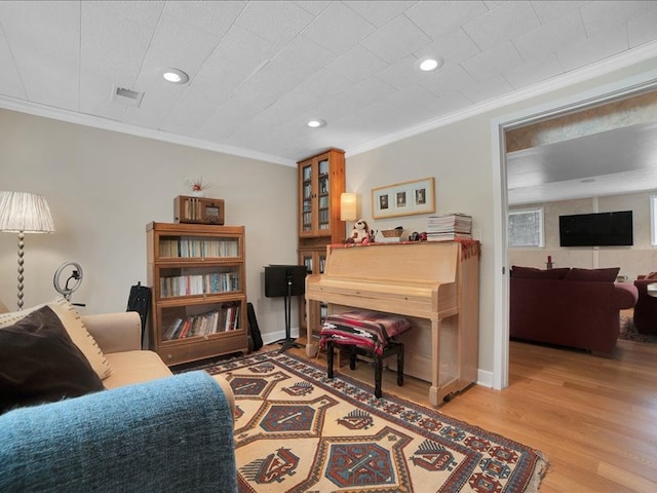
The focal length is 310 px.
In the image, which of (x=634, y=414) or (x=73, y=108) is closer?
(x=634, y=414)

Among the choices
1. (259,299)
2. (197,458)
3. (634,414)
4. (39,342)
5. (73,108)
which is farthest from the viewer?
(259,299)

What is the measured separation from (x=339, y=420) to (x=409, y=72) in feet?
7.67

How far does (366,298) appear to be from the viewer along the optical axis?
265 cm

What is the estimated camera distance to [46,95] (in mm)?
2377

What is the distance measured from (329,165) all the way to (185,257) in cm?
188

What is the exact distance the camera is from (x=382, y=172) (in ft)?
11.1

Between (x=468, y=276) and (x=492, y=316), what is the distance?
396mm

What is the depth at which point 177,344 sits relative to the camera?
2900 mm

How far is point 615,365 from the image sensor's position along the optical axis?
2.93 meters

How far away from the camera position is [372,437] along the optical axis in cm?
181

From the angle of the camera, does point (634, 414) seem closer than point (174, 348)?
Yes

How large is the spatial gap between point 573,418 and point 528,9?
7.86 feet

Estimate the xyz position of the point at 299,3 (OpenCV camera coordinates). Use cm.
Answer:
(-14, -118, 154)

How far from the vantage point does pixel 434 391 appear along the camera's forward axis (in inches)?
86.0

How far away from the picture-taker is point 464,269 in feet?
8.01

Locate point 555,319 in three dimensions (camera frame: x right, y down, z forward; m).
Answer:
(2.49, 0.80, 3.44)

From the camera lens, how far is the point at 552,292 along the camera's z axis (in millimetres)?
3473

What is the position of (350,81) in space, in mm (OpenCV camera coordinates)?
(157, -1175, 2246)

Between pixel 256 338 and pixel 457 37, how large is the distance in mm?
3176

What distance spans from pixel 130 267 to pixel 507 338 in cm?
338

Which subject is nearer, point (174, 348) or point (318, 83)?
point (318, 83)

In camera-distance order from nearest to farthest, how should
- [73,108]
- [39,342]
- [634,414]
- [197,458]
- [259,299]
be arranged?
1. [197,458]
2. [39,342]
3. [634,414]
4. [73,108]
5. [259,299]
